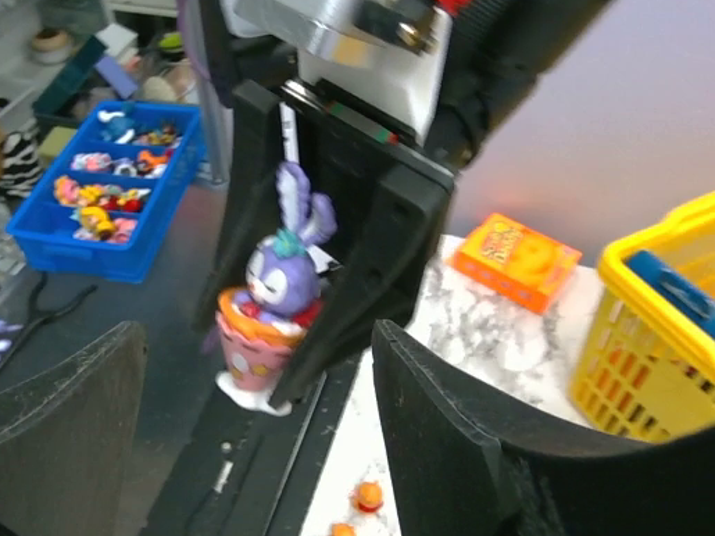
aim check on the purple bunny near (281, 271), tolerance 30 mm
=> no
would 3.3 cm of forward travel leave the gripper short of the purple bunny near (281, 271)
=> yes
